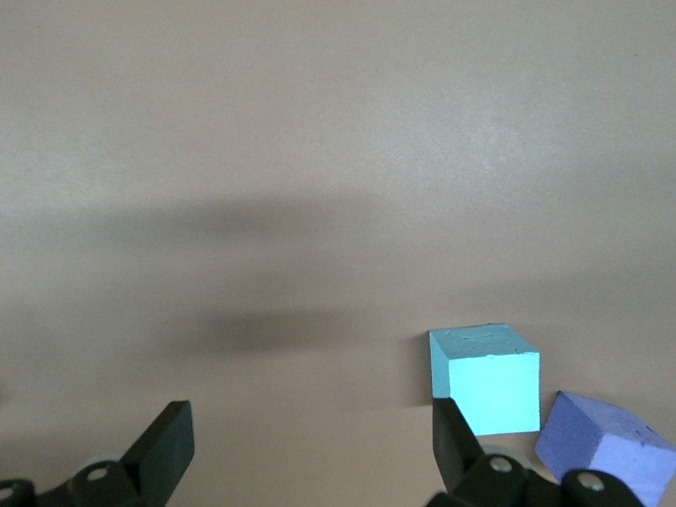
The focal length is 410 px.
Question: Q: how far are the fingertips from the purple block at (608, 448)?
Answer: 249 millimeters

Question: my fingertips and the light blue block at (485, 377): how far apart?
Answer: 159 millimeters

